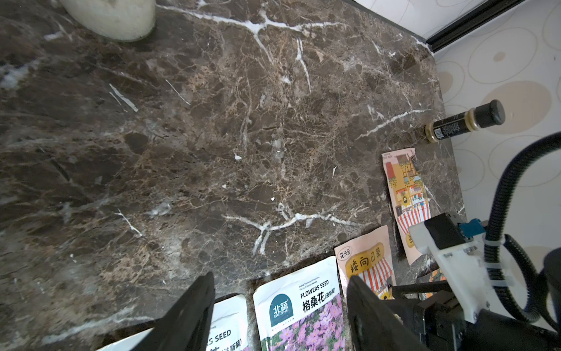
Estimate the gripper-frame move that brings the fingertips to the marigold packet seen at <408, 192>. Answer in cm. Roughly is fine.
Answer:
23 centimeters right; 9 centimeters down; 23 centimeters forward
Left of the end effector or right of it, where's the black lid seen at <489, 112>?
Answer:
right
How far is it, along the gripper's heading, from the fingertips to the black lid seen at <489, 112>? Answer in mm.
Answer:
272 millimeters
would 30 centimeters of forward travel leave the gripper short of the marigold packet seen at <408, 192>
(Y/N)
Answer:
N
